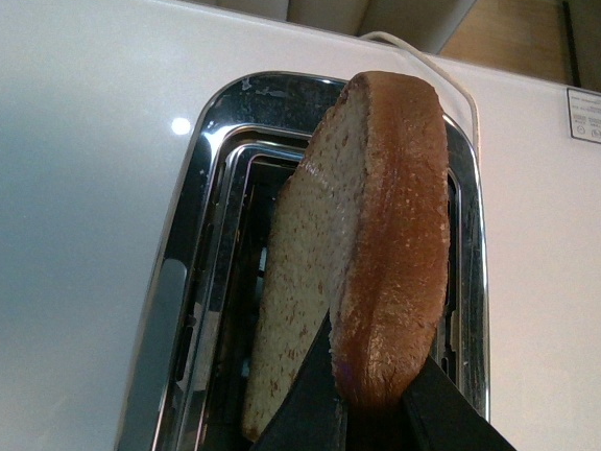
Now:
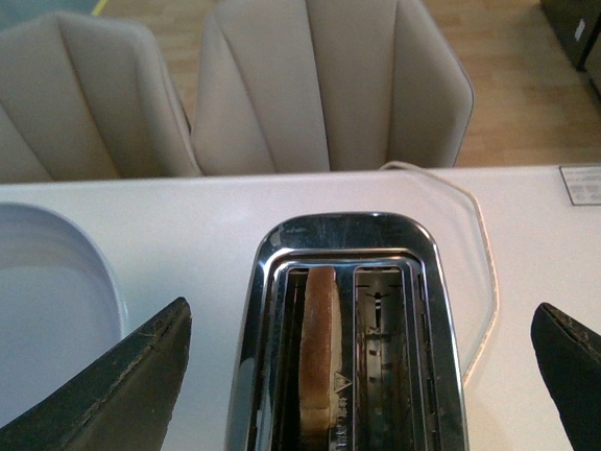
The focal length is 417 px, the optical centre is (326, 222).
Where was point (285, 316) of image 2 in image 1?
[239, 232]
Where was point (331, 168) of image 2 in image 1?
[288, 24]
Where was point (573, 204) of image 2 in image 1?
[572, 136]
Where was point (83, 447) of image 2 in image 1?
on the gripper
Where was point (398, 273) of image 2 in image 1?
hidden
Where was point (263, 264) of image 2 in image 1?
[210, 137]
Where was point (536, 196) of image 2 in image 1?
[536, 118]
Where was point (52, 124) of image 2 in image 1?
out of view
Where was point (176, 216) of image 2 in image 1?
[65, 34]
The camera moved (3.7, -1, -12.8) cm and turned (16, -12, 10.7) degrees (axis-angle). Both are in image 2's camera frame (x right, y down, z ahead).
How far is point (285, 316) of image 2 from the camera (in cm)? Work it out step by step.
In image 1: (239, 232)
Lens distortion: small
Without the rotation = (239, 232) rotated by (-16, 12, -10.7) degrees = (340, 359)
Parallax in x = 340 - 285 = 55 px
Pixels from centre = 340 - 326 = 14 px
Depth = (focal length * move right - pixels from centre * move ahead) / parallax = (417 * 3.7 - 14 * (-12.8)) / 55 = (1542.9 - (-179.2)) / 55 = 1722.1 / 55 = 31.3 cm
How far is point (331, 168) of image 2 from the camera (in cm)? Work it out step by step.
In image 1: (288, 24)
Lens distortion: small
Without the rotation = (288, 24) rotated by (-16, 12, -10.7) degrees = (352, 155)
Parallax in x = 352 - 331 = 21 px
Pixels from centre = 352 - 326 = 26 px
Depth = (focal length * move right - pixels from centre * move ahead) / parallax = (417 * 3.7 - 26 * (-12.8)) / 21 = (1542.9 - (-332.8)) / 21 = 1875.7 / 21 = 89.3 cm
